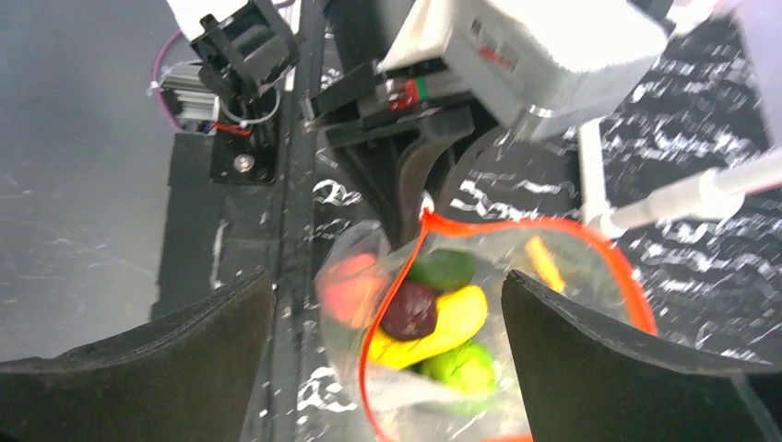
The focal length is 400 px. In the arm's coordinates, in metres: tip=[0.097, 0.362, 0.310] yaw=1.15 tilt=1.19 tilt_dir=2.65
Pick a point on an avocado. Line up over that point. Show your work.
Avocado: pixel (444, 267)
Where the gripper would land: (335, 326)
Error right in the picture ≈ 0.076 m
Error up in the picture ≈ 0.038 m
Picture right, in the arm's axes = (cos(yaw), sin(yaw)) = (cos(1.15), sin(1.15)) = (0.408, 0.913)
Picture up, in the arm's axes = (-sin(yaw), cos(yaw)) = (-0.913, 0.408)
Move = error right · picture right + error up · picture up = 0.076 · (0.408, 0.913) + 0.038 · (-0.913, 0.408) = (-0.004, 0.085) m
Goal = tip + move = (0.097, 0.362) + (-0.004, 0.085) = (0.093, 0.447) m
Length of the move = √((-0.004)² + 0.085²) = 0.085 m
Lined up before the move (within 0.02 m)? 0.085 ≥ 0.02, so no
